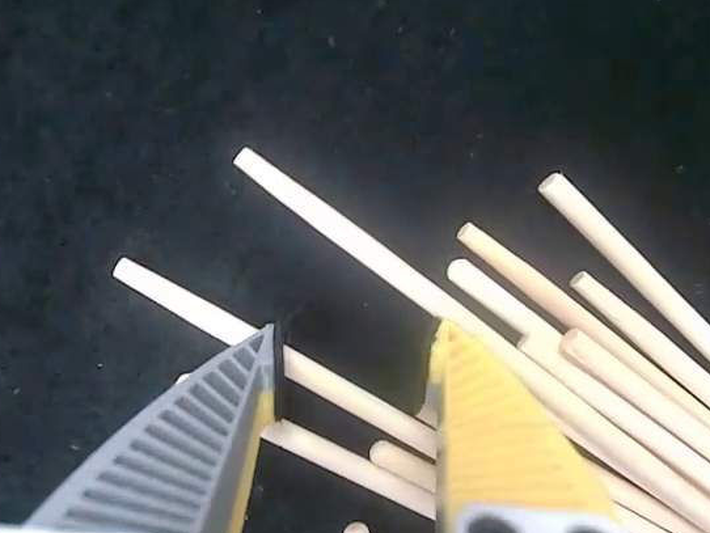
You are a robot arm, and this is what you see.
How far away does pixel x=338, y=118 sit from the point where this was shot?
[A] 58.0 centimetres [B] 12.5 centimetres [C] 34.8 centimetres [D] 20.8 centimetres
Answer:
B
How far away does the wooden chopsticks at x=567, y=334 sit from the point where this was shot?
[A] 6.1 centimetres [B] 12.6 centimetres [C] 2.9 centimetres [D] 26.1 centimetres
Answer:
B
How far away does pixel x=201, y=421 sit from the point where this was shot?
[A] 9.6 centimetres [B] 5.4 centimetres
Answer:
A
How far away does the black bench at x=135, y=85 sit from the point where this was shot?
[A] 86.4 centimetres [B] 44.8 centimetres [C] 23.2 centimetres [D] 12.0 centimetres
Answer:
D
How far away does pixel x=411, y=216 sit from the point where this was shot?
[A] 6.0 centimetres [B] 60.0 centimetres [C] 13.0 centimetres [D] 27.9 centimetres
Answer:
C
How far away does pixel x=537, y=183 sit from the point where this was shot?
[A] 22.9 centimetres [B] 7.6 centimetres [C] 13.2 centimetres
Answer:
C
